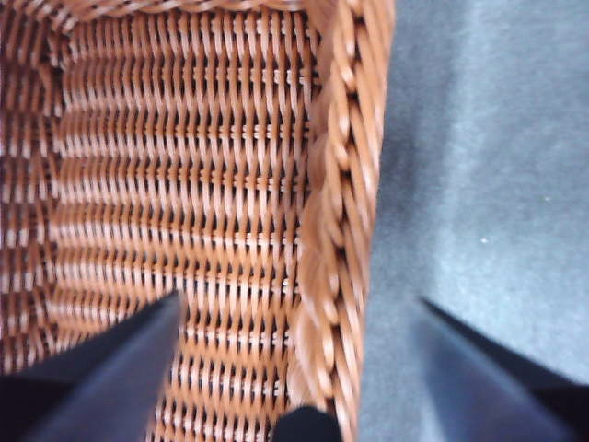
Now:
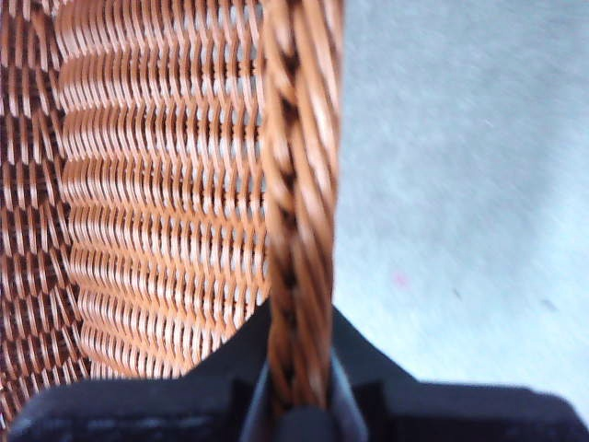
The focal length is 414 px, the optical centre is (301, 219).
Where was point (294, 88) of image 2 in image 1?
moved
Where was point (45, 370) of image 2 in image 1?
out of view
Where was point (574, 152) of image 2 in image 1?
out of view
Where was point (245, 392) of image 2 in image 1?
on the gripper
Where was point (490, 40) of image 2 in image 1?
[492, 100]
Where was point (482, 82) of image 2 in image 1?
[481, 169]
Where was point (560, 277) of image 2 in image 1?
out of view
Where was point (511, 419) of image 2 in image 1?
on the gripper
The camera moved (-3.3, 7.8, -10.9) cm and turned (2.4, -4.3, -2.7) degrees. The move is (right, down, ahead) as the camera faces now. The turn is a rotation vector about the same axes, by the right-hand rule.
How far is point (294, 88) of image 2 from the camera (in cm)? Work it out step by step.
Match in image 1: it moved, so can't triangulate
Depth by eye ≈ 8.1 cm
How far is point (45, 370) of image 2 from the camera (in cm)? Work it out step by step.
Match in image 1: out of view, so can't triangulate
Depth by eye ≈ 24.0 cm
